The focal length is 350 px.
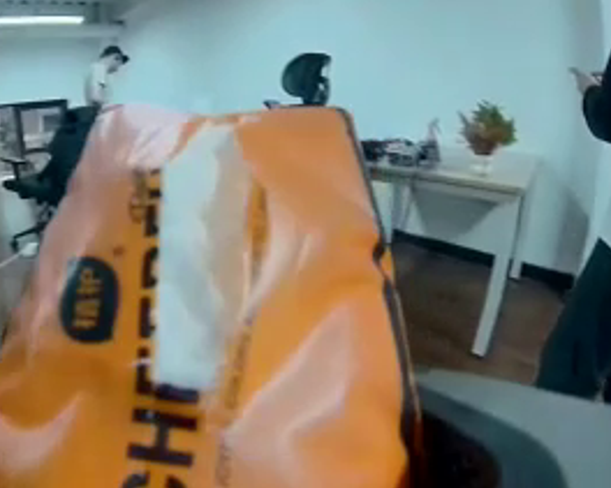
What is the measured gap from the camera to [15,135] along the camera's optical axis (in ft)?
12.769

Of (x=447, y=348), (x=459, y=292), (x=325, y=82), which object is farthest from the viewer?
(x=459, y=292)

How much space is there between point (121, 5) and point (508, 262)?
5.415m

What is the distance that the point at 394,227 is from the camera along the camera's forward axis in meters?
2.631

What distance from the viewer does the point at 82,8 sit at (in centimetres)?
361.3

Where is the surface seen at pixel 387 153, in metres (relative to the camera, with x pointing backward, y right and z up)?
(-1.584, 0.379, 0.393)

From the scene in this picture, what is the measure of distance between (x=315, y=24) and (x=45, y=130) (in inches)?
181.18

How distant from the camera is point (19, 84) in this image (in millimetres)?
3461

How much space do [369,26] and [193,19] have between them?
81.92 inches

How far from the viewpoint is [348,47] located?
7.570ft

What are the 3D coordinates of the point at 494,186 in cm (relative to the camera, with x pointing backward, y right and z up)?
(-124.5, 67.8, 18.4)

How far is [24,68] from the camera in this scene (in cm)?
342.2

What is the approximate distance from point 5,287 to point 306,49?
275.3 centimetres

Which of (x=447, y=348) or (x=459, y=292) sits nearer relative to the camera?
(x=447, y=348)

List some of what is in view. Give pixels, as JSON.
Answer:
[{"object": "bag", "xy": [200, 368]}]

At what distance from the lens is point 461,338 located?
1625mm

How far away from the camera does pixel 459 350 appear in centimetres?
155.8
